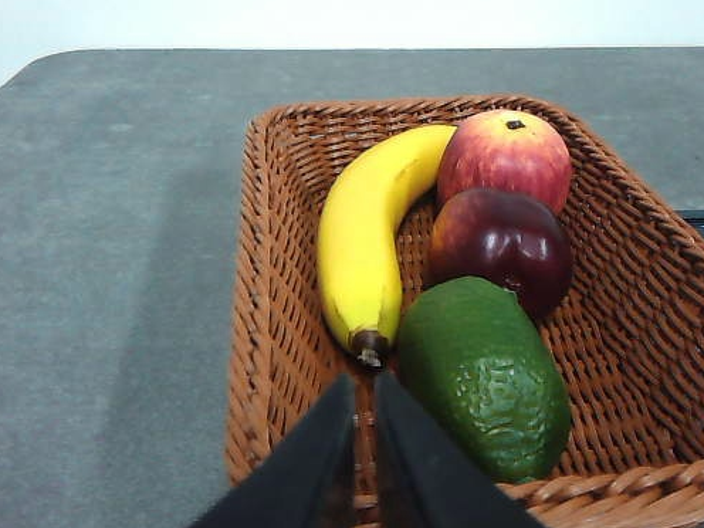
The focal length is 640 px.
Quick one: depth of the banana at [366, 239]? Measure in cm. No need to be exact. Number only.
30
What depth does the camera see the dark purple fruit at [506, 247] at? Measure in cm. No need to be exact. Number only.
27
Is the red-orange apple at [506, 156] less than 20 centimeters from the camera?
No.
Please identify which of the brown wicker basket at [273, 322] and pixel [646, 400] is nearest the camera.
brown wicker basket at [273, 322]
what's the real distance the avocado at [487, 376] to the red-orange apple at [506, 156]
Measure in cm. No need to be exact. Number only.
15
